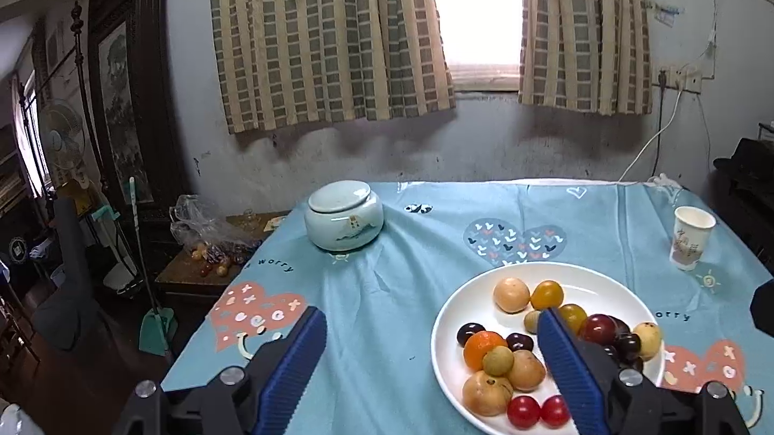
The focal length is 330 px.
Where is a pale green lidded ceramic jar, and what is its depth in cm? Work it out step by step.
Position in the image: (343, 215)
Edge pixels: (305, 224), (383, 208)
Apparent size = √((383 - 305)² + (224 - 208)²) = 80 px
Physical size ≈ 13.5 cm
Depth = focal length × physical size / apparent size = 330 × 13.5 / 80 = 55.7 cm
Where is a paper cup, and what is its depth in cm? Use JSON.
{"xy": [690, 237], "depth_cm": 37.9}
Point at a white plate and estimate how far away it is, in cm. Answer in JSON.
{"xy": [457, 306], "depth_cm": 37.8}
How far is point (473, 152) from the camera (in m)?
1.147
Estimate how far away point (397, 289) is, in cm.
44.7
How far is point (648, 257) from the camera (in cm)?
43.9
